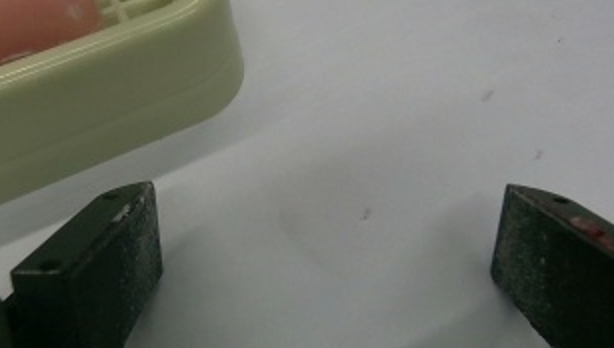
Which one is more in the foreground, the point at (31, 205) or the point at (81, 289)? I'd say the point at (81, 289).
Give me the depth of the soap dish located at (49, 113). 9.3 cm, roughly.
